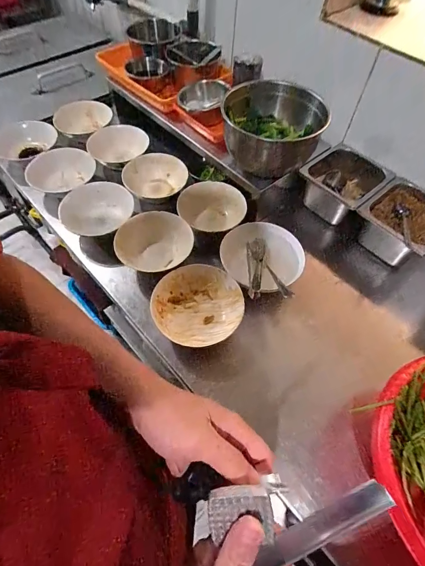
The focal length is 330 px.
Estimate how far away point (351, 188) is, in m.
0.73
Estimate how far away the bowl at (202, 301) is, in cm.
63.9
